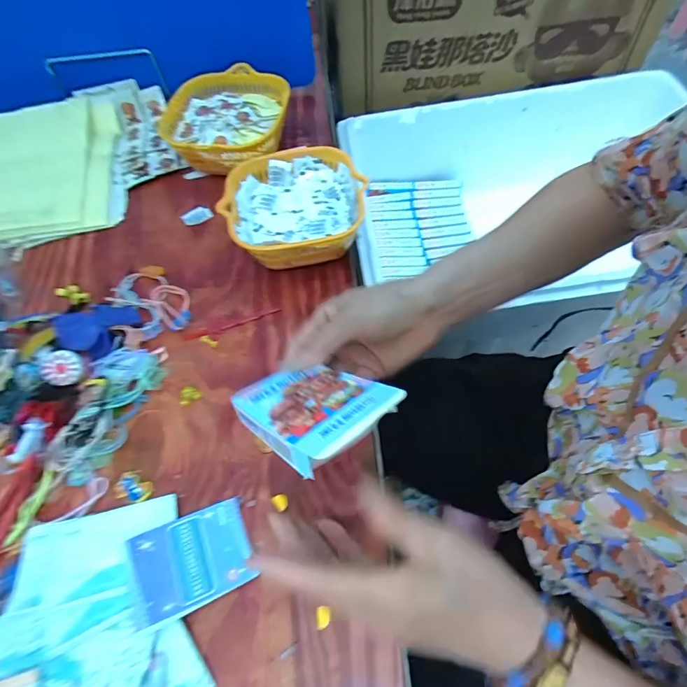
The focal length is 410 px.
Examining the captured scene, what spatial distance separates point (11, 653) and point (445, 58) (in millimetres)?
869

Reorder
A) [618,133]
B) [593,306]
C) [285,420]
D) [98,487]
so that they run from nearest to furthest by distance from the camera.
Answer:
[285,420]
[98,487]
[593,306]
[618,133]

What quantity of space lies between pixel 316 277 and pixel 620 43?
68.7cm

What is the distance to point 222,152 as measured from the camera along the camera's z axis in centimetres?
47.0

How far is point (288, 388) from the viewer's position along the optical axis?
0.931 feet

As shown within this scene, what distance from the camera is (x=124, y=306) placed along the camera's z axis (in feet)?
1.387

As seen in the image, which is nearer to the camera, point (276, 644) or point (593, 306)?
point (276, 644)

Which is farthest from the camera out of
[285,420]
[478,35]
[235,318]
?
[478,35]

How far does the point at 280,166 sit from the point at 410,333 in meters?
0.260

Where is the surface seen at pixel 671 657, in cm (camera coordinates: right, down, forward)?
(21.9, 20.9, 27.2)

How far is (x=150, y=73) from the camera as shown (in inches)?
22.70

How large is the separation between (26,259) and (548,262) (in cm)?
56.8

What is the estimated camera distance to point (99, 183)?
517mm

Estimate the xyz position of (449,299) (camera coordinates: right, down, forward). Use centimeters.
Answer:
(8.1, -3.3, 31.1)

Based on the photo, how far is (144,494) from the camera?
0.339 metres

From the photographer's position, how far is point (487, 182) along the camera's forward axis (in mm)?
797

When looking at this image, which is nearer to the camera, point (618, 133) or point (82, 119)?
point (82, 119)

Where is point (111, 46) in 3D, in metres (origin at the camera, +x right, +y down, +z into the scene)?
(-0.299, -0.383, 0.527)

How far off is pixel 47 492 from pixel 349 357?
273 mm

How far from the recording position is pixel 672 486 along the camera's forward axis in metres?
0.202

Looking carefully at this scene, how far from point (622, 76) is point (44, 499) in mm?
975

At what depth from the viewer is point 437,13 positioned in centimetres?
61.4

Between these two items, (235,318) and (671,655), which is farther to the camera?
(235,318)
